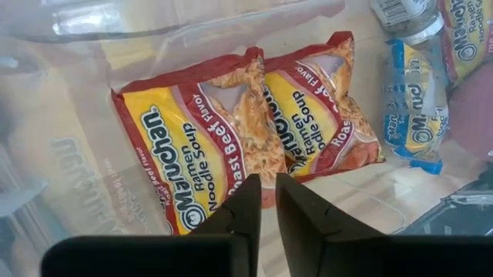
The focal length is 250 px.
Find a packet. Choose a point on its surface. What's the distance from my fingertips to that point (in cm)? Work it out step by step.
Where the fingertips would meet: at (271, 184), depth ~ 11.0 cm
Packet: at (326, 133), depth ~ 20.8 cm
Forward = object depth - fingertip depth = 20.8 - 11.0 = 9.8 cm
Right of the fingertips ~ 5.5 cm
Down from the fingertips ~ -2.5 cm
Total distance = sqrt(forward**2 + right**2 + down**2) = sqrt(9.8**2 + 5.5**2 + (-2.5)**2) = 11.5 cm
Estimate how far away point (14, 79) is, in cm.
16.6
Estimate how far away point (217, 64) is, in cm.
18.7
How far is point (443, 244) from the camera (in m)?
0.035
